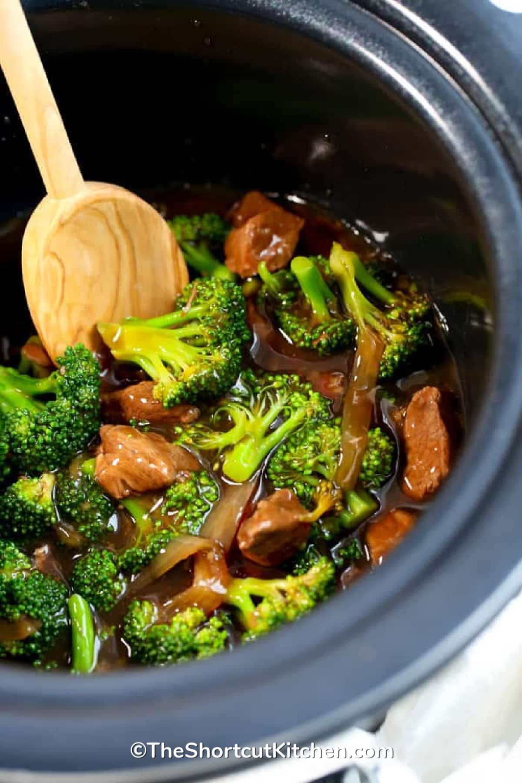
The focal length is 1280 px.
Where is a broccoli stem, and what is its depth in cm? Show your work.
Position in the image: (151, 346)
Edge pixels: (101, 335), (200, 357)
Apparent size = sqrt((200 - 101)^2 + (357 - 335)^2) = 101 px
True size ≈ 4.2 cm
Distance = focal length * true size / apparent size = 1280 * 4.2 / 101 = 53.2 cm
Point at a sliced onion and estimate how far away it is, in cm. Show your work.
Position in the image: (358, 407)
Edge pixels: (345, 489), (370, 330)
Apparent size = sqrt((370 - 345)^2 + (489 - 330)^2) = 161 px
True size ≈ 6.4 cm
Distance = focal length * true size / apparent size = 1280 * 6.4 / 161 = 50.9 cm
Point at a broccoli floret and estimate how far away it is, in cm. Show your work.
Position in the image: (187, 343)
Edge pixels: (121, 360), (245, 319)
Apparent size = sqrt((245 - 121)^2 + (360 - 319)^2) = 131 px
True size ≈ 5.3 cm
Distance = focal length * true size / apparent size = 1280 * 5.3 / 131 = 51.8 cm
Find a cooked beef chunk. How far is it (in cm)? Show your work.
Position in the image: (425, 444)
Edge pixels: (422, 500), (427, 386)
Apparent size = sqrt((427 - 422)^2 + (500 - 386)^2) = 114 px
True size ≈ 4.4 cm
Distance = focal length * true size / apparent size = 1280 * 4.4 / 114 = 49.4 cm
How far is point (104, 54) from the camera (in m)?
0.527
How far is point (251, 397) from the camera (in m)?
0.519
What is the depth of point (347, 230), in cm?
57.7
